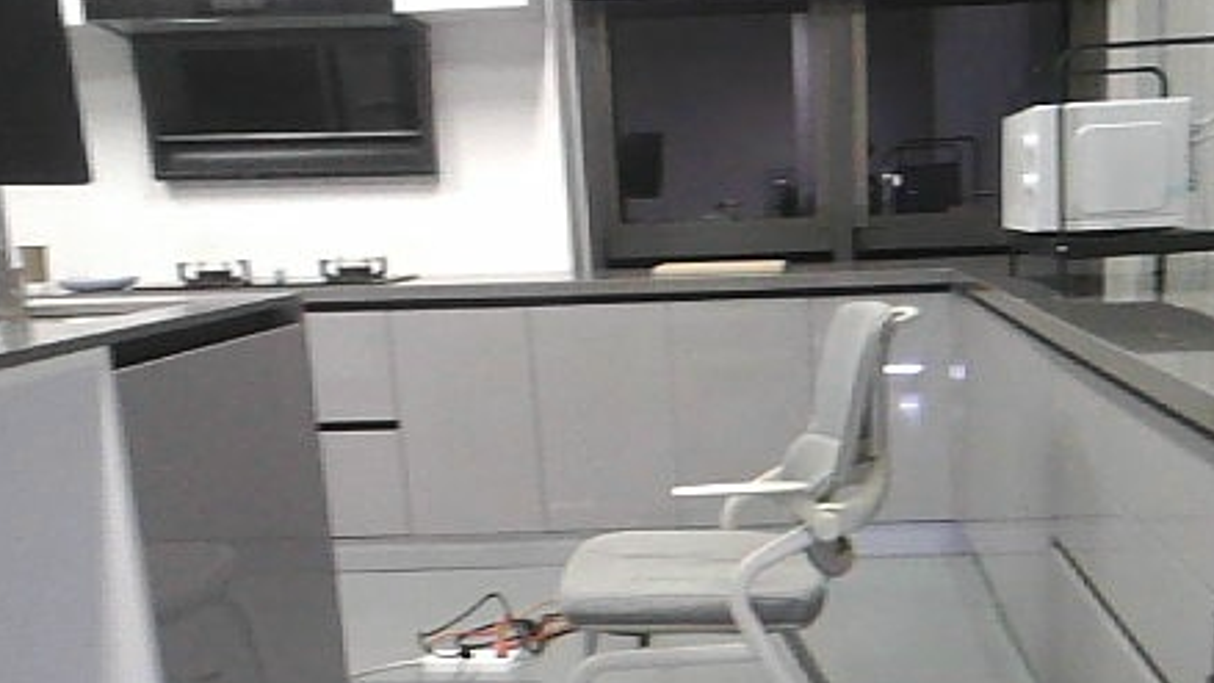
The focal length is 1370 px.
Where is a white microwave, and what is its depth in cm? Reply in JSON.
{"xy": [1082, 161], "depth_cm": 270.3}
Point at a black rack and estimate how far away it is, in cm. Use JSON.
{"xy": [1146, 244], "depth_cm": 264.6}
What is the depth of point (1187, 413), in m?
1.47
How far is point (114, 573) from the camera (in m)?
1.52
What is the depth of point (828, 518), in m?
2.10
